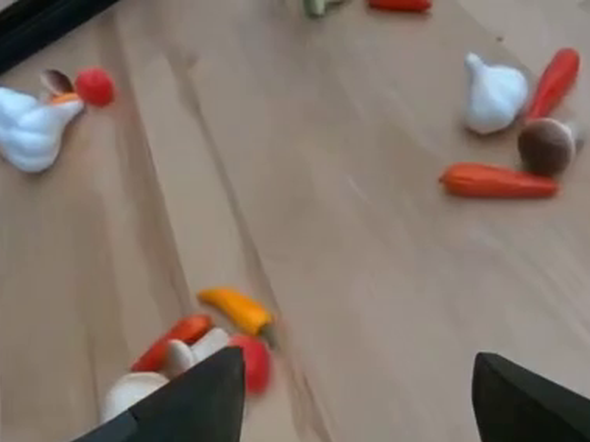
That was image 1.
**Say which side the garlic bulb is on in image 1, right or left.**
right

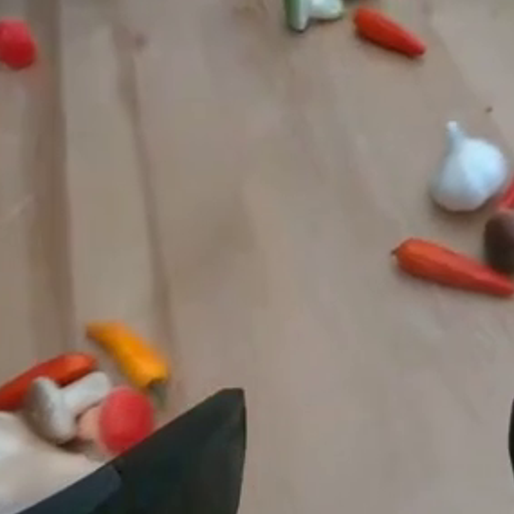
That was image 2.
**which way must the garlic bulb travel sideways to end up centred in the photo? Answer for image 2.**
left

